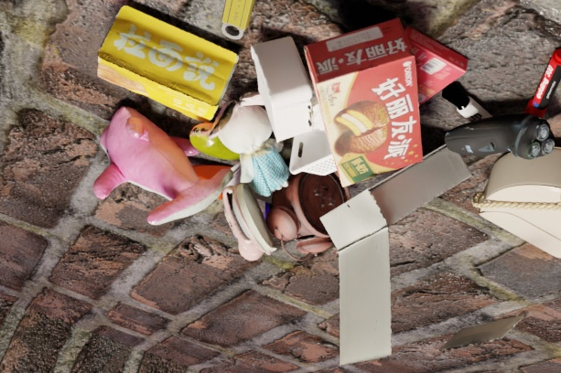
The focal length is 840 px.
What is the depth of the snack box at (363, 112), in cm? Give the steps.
Edge pixels: (350, 31), (392, 170)
Physical size ≈ 17.3 cm
Apparent size = √((392 - 350)² + (170 - 31)²) = 145 px
Depth = focal length × physical size / apparent size = 840 × 17.3 / 145 = 100.2 cm
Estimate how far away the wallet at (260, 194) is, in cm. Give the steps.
Edge pixels: (222, 190), (285, 187)
Physical size ≈ 10.1 cm
Apparent size = √((285 - 222)² + (190 - 187)²) = 63 px
Depth = focal length × physical size / apparent size = 840 × 10.1 / 63 = 134.7 cm
